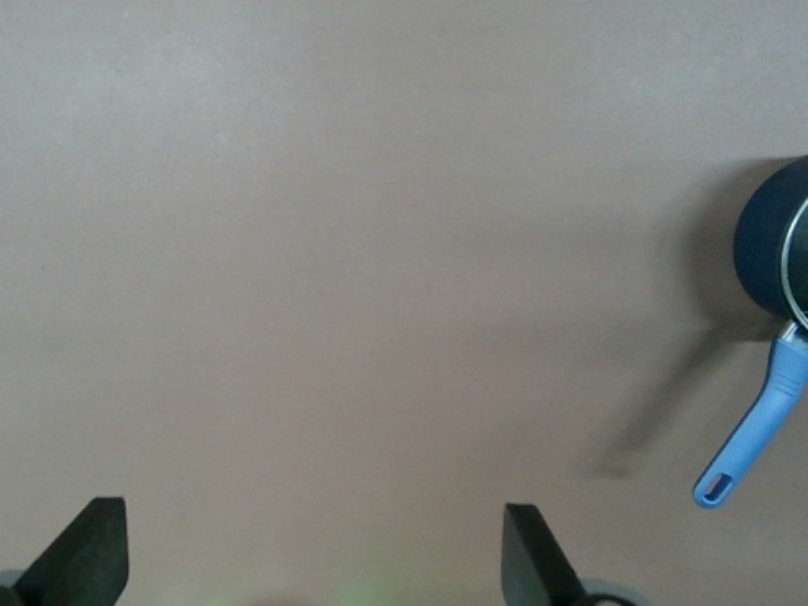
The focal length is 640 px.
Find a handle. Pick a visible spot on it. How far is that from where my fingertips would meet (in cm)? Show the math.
Where the fingertips would meet: pixel (315, 539), depth: about 16.4 cm
Handle: pixel (795, 349), depth: about 54.4 cm
Ahead = object depth - fingertip depth = 54.4 - 16.4 = 38.0 cm
Right of the fingertips: about 38.9 cm
Down from the fingertips: about -1.8 cm
Straight-line distance = sqrt(ahead^2 + right^2 + down^2) = sqrt(38.0^2 + 38.9^2 + (-1.8)^2) = 54.4 cm
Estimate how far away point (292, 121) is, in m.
0.59
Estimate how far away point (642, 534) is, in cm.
67.9
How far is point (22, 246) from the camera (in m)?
0.64
